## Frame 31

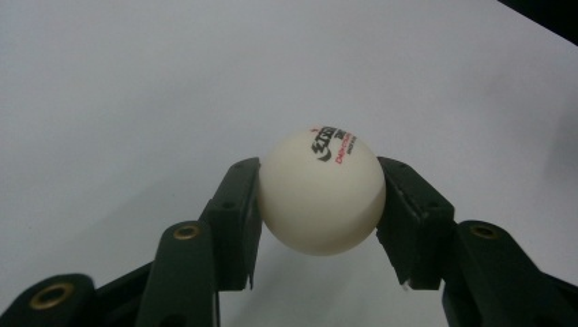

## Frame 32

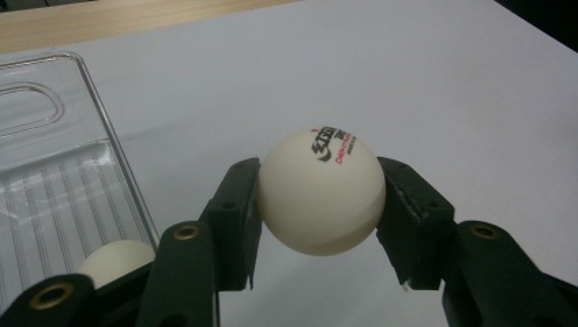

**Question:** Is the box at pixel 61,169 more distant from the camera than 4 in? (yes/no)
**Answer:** yes

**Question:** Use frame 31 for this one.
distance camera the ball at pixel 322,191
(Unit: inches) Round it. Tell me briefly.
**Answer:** The depth is 3 in.

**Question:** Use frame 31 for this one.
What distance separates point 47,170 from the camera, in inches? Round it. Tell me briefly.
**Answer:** It's 6 in away.

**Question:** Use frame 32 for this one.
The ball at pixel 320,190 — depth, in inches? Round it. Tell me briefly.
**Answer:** Estimated at 3 in.

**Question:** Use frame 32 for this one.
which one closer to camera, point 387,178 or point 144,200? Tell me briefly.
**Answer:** point 387,178

